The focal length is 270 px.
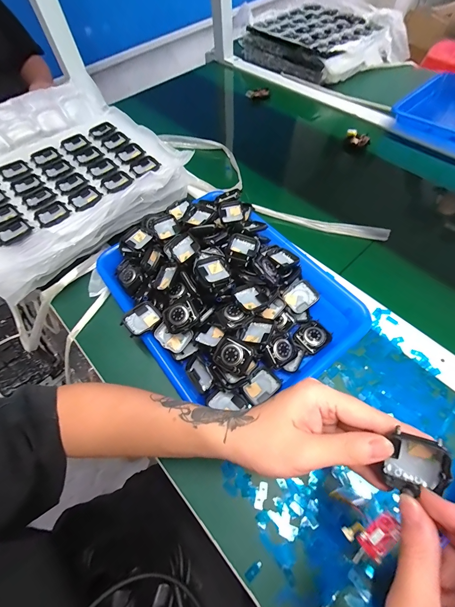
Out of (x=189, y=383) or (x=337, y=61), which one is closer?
(x=189, y=383)

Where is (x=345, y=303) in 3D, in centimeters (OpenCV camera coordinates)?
(15.9, 0.0, 36.6)

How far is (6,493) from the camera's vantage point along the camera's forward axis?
0.238 meters

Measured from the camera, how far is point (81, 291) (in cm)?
43.6

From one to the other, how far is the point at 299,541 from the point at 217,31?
105.3cm

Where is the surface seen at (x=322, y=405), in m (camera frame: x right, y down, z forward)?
(0.070, 0.075, 0.200)

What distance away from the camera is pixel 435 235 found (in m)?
0.850

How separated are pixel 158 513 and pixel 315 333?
0.326 m

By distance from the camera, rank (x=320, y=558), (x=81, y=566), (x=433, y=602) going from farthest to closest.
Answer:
(x=81, y=566), (x=320, y=558), (x=433, y=602)

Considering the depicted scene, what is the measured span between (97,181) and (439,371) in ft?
1.835

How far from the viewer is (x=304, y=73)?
2.324ft

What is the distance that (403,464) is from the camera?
19.3 cm

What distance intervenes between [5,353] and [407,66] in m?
1.474

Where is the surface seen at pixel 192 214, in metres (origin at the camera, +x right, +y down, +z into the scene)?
(-0.053, -0.134, 0.408)

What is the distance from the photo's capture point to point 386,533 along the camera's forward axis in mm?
184

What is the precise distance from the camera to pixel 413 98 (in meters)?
0.580

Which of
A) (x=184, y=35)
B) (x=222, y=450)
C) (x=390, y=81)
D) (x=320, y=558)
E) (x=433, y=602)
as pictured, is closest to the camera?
(x=433, y=602)

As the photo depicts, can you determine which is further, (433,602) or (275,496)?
(275,496)

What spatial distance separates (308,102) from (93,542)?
3.151 feet

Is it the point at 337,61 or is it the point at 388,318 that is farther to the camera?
the point at 337,61

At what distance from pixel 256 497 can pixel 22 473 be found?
225 mm

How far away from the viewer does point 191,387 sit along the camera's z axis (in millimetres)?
337

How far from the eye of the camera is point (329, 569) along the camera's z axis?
0.827 ft
